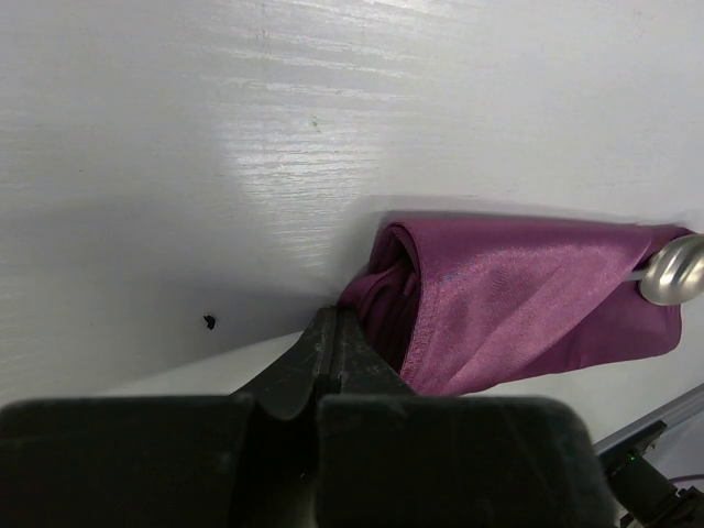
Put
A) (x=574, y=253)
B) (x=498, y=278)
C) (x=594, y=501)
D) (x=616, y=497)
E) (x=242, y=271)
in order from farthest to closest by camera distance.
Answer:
(x=616, y=497)
(x=574, y=253)
(x=498, y=278)
(x=242, y=271)
(x=594, y=501)

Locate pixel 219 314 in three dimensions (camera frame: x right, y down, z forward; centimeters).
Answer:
(-3.9, 1.3, 12.5)

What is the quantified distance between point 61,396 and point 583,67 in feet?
0.615

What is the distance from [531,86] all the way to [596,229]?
0.083m

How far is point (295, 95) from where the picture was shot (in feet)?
0.332

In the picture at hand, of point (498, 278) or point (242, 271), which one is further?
point (498, 278)

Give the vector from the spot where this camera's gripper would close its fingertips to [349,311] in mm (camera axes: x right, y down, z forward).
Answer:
(4, -3, -11)

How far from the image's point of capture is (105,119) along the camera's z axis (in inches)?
3.36

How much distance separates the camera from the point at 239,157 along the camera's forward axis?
103 millimetres

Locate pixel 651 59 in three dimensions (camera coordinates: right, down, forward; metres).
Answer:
(0.109, -0.077, 0.156)

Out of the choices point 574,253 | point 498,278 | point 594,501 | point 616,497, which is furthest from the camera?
point 616,497

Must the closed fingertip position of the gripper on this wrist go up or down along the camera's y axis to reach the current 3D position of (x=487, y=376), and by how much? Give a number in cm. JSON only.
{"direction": "down", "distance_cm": 2.7}

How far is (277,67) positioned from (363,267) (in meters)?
0.068

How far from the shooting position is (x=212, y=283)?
0.388ft

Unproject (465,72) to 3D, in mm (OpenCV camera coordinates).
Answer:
(31, -56, 121)

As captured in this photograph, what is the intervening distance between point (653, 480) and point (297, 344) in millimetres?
594

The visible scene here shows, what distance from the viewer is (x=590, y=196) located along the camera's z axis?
18.5cm

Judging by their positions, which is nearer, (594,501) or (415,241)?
(594,501)

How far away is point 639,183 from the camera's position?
0.656 ft

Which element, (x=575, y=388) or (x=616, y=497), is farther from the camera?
(x=616, y=497)

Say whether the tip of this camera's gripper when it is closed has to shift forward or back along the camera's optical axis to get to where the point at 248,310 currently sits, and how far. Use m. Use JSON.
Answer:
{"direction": "back", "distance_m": 0.020}

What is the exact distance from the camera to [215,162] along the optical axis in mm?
101

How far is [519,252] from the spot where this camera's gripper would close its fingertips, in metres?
0.068

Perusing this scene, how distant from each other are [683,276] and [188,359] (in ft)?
0.856

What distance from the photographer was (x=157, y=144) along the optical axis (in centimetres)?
9.3

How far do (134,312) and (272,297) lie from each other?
0.124ft

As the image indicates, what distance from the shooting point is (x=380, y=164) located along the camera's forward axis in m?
0.124
